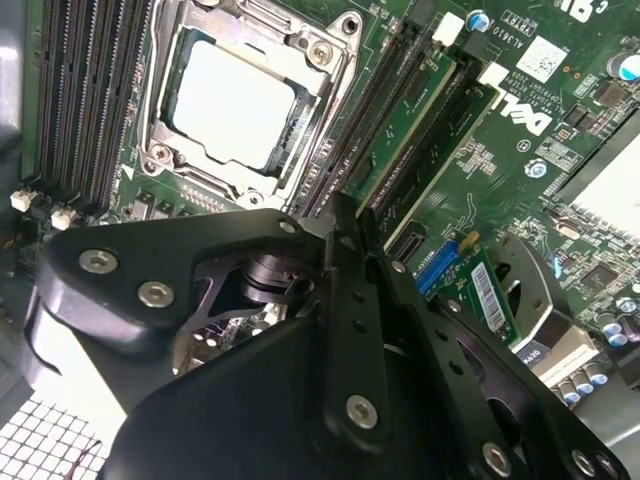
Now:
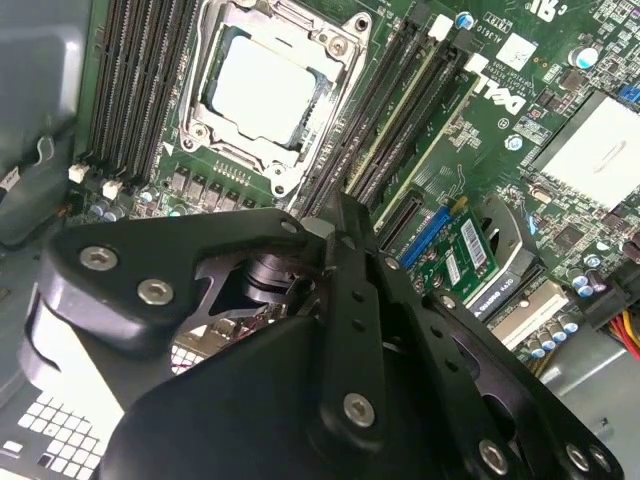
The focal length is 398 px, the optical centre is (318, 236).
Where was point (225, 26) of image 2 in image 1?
[184, 29]
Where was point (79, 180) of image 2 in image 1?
[24, 208]
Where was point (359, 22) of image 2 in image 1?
[347, 23]
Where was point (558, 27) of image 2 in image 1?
[595, 29]
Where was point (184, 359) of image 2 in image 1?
hidden
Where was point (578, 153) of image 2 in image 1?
[617, 183]
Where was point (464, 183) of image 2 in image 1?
[475, 214]
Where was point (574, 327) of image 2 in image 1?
[603, 379]
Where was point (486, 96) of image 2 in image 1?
[503, 113]
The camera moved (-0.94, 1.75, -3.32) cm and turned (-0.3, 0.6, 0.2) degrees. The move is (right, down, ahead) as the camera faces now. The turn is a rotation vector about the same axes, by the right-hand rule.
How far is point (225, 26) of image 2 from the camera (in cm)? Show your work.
In image 1: (184, 29)
Lens distortion: small
Without the rotation = (184, 29) rotated by (0.3, -0.6, -0.2) degrees = (178, 26)
Parallax in x = 178 - 225 = -47 px
Pixels from centre = 178 - 318 = -140 px
Depth = (focal length · move right - pixels from centre · move ahead) / parallax = (398 · (-0.94) - (-140) · (-3.32)) / (-47) = (-374.12 - 464.8) / (-47) = -838.92 / (-47) = 17.8 cm
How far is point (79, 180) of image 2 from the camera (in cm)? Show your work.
In image 1: (24, 208)
Lens distortion: small
Without the rotation = (24, 208) rotated by (0.3, -0.6, -0.2) degrees = (17, 207)
Parallax in x = 17 - 79 = -62 px
Pixels from centre = 17 - 318 = -301 px
Depth = (focal length · move right - pixels from centre · move ahead) / parallax = (398 · (-0.94) - (-301) · (-3.32)) / (-62) = (-374.12 - 999.32) / (-62) = -1373.44 / (-62) = 22.2 cm
